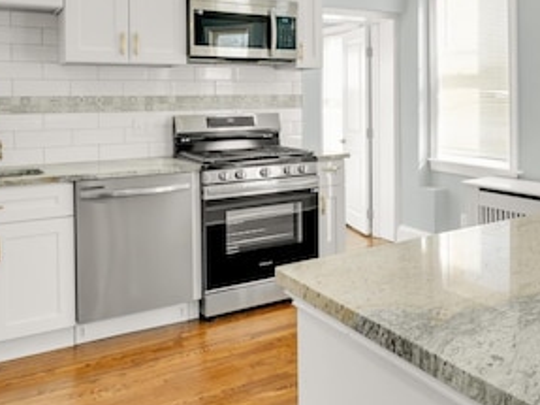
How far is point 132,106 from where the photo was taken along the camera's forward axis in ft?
13.0

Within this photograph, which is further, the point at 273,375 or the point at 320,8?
the point at 320,8

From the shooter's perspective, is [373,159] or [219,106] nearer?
[219,106]

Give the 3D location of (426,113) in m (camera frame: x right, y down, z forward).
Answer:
(1.35, -0.77, 5.12)

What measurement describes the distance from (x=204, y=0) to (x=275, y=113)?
106 cm

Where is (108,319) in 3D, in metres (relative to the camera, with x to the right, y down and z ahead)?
(-0.86, 0.62, 3.40)

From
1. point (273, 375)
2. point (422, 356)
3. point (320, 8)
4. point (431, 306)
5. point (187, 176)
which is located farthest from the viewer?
point (320, 8)

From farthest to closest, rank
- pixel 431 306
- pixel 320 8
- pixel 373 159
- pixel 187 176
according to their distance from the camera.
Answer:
pixel 373 159 → pixel 320 8 → pixel 187 176 → pixel 431 306

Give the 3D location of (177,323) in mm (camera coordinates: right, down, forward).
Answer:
(-531, 697, 3681)

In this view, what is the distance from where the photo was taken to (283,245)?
3.88 metres

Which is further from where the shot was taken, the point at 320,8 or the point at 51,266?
the point at 320,8

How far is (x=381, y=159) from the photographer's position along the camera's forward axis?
5.55 m

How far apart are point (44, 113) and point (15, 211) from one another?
84 centimetres

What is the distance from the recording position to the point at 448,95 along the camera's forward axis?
4.93 meters

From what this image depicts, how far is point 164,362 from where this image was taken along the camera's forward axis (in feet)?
10.3

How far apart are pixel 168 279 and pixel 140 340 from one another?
13.8 inches

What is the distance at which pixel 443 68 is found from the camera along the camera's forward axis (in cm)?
496

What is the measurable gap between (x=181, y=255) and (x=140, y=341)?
1.68 feet

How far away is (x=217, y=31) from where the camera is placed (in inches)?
149

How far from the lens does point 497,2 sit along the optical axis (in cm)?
440

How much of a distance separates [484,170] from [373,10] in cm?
162

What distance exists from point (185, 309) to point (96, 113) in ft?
4.38

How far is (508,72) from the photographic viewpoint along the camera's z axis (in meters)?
4.34
